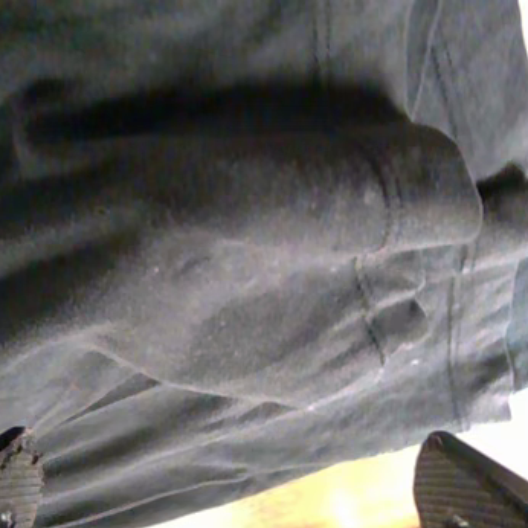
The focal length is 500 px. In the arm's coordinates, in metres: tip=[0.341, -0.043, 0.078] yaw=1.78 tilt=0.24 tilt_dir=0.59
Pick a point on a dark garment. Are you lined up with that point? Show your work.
Dark garment: pixel (142, 243)
Spot straight below the gripper: (209, 271)
Offset right in the picture ≈ -0.017 m
Offset up in the picture ≈ 0.013 m
Picture right, in the arm's axes = (cos(yaw), sin(yaw)) = (cos(1.78), sin(1.78)) = (-0.208, 0.978)
Picture up, in the arm's axes = (-sin(yaw), cos(yaw)) = (-0.978, -0.208)
Move = offset right × picture right + offset up × picture up = -0.017 × (-0.208, 0.978) + 0.013 × (-0.978, -0.208) = (-0.009, -0.019) m
Goal = tip + move = (0.341, -0.043) + (-0.009, -0.019) = (0.332, -0.062) m
Length of the move = √((-0.009)² + (-0.019)²) = 0.021 m
Lined up (within 0.02 m)? 0.021 ≥ 0.02, so no
